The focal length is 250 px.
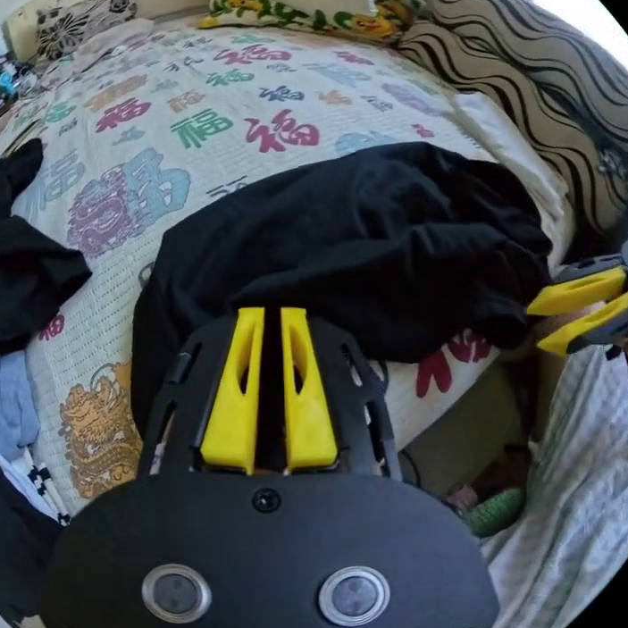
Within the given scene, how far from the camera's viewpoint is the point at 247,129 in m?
0.320

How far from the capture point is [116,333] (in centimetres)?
21.0

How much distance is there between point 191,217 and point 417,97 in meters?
0.658

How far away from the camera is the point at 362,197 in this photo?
0.881 feet

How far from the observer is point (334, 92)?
1.313 ft

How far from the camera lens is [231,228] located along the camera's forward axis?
0.775 ft

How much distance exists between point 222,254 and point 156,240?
3.91 inches

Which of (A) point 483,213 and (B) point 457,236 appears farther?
(A) point 483,213

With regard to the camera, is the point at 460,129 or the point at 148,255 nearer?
the point at 148,255

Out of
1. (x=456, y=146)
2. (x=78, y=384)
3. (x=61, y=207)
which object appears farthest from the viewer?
(x=456, y=146)

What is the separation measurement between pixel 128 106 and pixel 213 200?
0.410 meters

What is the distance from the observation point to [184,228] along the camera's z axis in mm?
225

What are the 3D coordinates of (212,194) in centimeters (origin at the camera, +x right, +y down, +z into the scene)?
(-12.4, -15.1, 27.4)

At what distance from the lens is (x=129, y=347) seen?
211mm

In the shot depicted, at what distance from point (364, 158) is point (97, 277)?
369 mm

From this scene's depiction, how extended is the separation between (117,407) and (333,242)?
0.281m

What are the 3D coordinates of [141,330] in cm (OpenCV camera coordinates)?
(-16.1, 1.8, 19.8)

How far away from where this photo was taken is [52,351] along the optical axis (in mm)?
182

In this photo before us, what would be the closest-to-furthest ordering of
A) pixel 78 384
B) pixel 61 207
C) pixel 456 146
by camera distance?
1. pixel 78 384
2. pixel 61 207
3. pixel 456 146

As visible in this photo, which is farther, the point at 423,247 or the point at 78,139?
the point at 78,139

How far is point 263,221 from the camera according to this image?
0.789 ft

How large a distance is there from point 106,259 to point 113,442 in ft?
0.692

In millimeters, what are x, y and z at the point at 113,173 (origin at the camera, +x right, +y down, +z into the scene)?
(-298, -217, 262)
